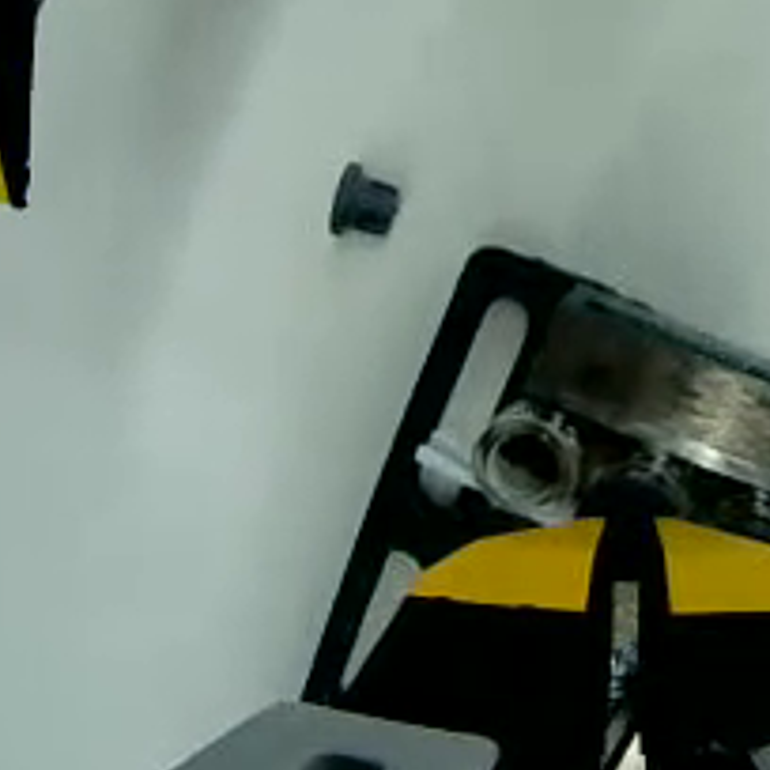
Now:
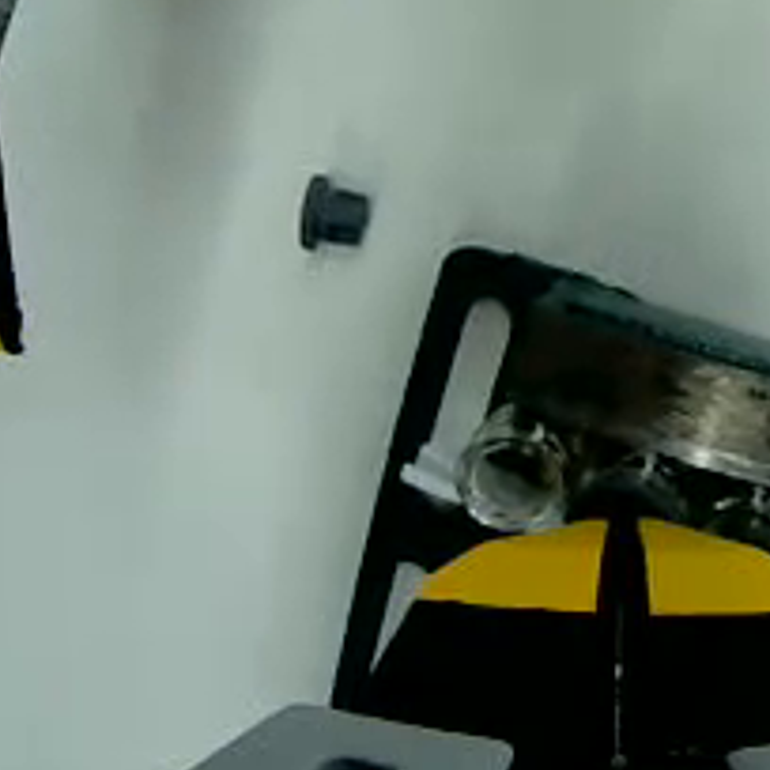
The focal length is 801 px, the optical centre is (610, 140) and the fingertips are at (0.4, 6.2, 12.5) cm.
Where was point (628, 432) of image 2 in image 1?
[640, 429]
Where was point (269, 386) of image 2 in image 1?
[282, 371]
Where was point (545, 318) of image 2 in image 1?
[568, 315]
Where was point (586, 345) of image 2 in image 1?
[607, 342]
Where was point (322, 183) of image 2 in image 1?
[357, 170]
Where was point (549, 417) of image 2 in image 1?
[566, 408]
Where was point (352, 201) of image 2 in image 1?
[384, 191]
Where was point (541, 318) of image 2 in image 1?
[564, 315]
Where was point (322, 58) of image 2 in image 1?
[363, 46]
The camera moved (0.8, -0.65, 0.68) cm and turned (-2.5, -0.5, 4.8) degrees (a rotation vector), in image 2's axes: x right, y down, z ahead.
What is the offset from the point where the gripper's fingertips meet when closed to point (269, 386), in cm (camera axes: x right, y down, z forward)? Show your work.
Same point in image 1: (282, 371)
Lens distortion: too large to triangulate
Depth by eye ~ 19.4 cm
Right of the camera ~ -9.1 cm
Down from the camera ~ 6.6 cm
From the fingertips = (right, down, depth) - fingertips = (-9.1, 6.6, 19.4) - (0.4, 6.2, 12.5) = (-9.5, 0.4, 6.9) cm
Would the fingertips close on that exact spot? no
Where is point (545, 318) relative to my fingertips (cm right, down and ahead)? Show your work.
Same point in image 1: (568, 315)
Lens distortion: small
Corrected for the turn = (568, 315) rotated by (2.5, 0.5, -4.8) degrees = (589, 281)
Parallax in x = 589 - 545 = 44 px
Pixels from centre = 589 - 610 = -21 px
Depth = (focal length * move right - pixels from centre * move ahead) / parallax = (801 * 0.8 - (-21) * 0.68) / 44 = (640.8 - (-14.28)) / 44 = 655.08 / 44 = 14.9 cm
Right of the camera = (x - centre x) * depth / focal length = (545 - 610) * 14.9 / 801 = -1.2 cm
Down from the camera = (y - centre y) * depth / focal length = (318 - 140) * 14.9 / 801 = 3.3 cm
From the fingertips = (right, down, depth) - fingertips = (-1.2, 3.3, 14.9) - (0.4, 6.2, 12.5) = (-1.6, -2.9, 2.4) cm
Would the fingertips close on that exact spot? no
